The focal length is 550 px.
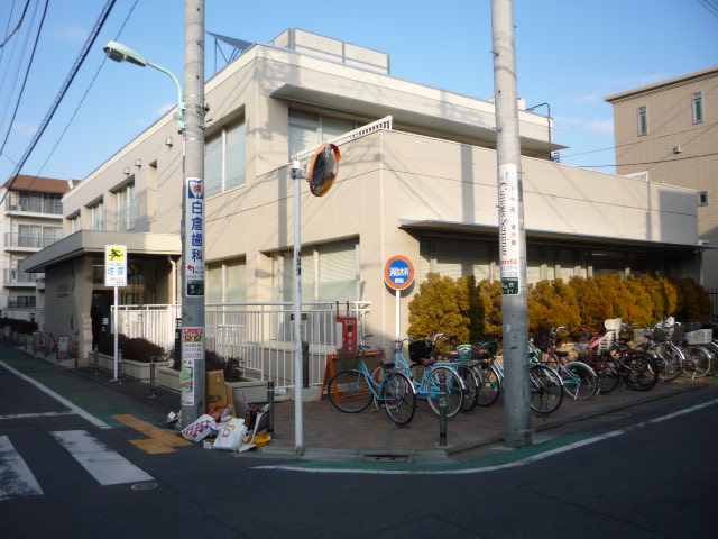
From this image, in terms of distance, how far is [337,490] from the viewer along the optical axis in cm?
559

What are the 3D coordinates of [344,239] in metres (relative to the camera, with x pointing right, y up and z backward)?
(-0.32, 0.68, -12.62)

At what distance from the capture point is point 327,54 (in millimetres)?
18906

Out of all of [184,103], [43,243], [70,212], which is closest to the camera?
[184,103]

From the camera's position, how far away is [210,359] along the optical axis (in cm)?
1102

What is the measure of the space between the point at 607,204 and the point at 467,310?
8.02 meters

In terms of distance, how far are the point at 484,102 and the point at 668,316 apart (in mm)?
9589

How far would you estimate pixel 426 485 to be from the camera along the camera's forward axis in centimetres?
571

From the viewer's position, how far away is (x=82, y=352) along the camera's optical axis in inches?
744

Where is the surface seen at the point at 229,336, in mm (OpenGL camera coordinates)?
(-2902, -1495, -12422)

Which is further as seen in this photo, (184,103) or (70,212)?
(70,212)

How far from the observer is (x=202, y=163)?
9070mm

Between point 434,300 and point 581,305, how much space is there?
502cm

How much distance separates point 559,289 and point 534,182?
2.98m

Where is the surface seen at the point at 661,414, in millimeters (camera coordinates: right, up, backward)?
(4791, -2302, -8789)

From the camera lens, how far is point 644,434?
7.54 metres

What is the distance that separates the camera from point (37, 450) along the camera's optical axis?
23.6 feet

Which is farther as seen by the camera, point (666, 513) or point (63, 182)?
point (63, 182)

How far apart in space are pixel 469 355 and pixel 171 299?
13.7 m

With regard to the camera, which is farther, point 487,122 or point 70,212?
point 70,212

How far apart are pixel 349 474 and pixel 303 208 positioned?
861 cm

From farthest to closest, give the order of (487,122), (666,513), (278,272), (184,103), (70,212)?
(70,212)
(487,122)
(278,272)
(184,103)
(666,513)

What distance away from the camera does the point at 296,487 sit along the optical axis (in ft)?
18.6
